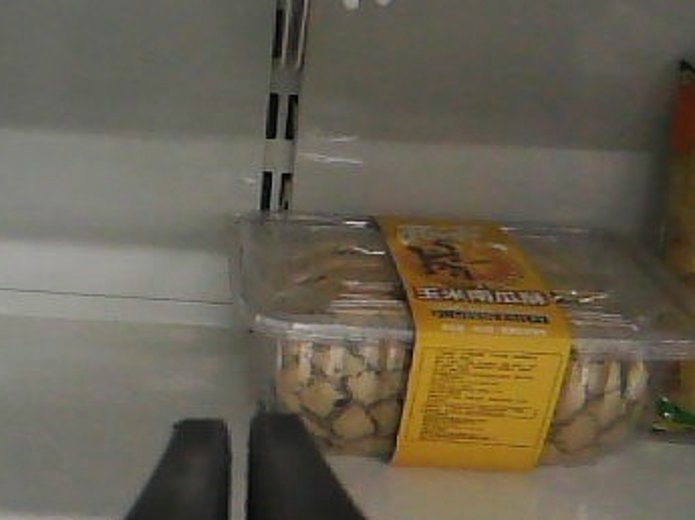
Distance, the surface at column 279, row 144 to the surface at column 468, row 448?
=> ~21.2cm
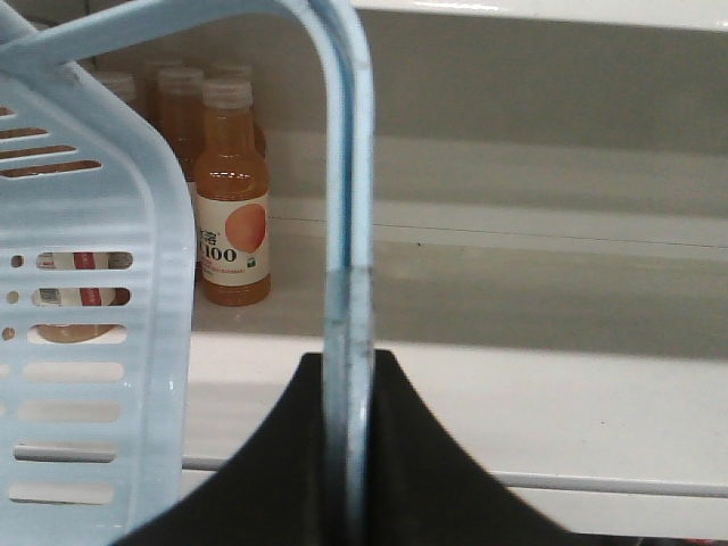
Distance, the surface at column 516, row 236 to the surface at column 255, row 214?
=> ~33.5cm
